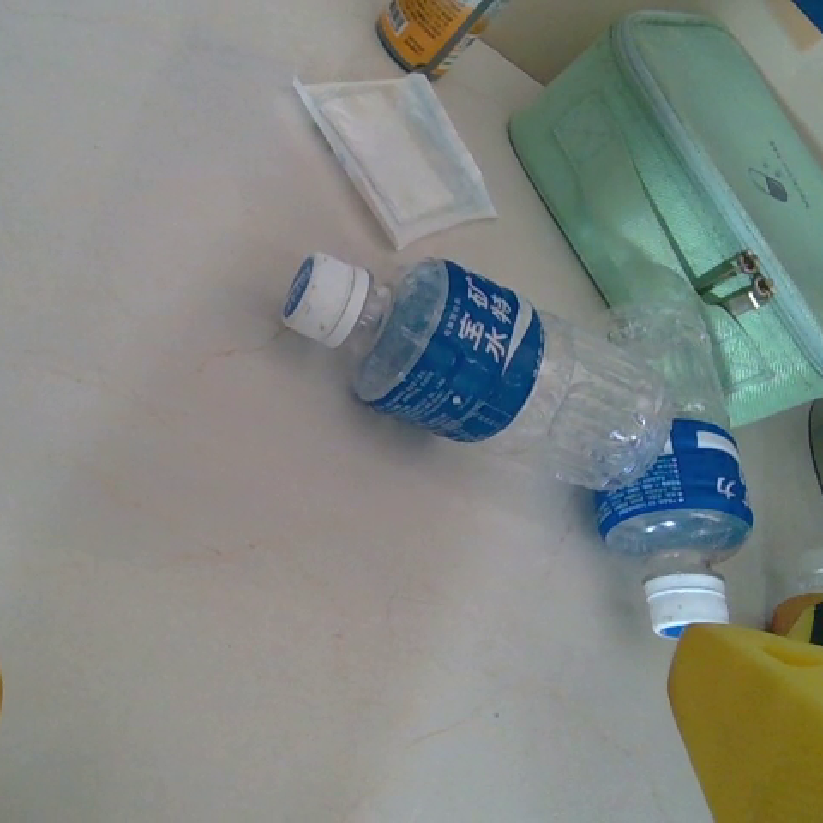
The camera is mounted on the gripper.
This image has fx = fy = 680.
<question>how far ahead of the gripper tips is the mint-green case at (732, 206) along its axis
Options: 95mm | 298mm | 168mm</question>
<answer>298mm</answer>
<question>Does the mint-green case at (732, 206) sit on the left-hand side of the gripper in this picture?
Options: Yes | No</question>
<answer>No</answer>
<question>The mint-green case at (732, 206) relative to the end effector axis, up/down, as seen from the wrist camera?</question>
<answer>16mm up</answer>
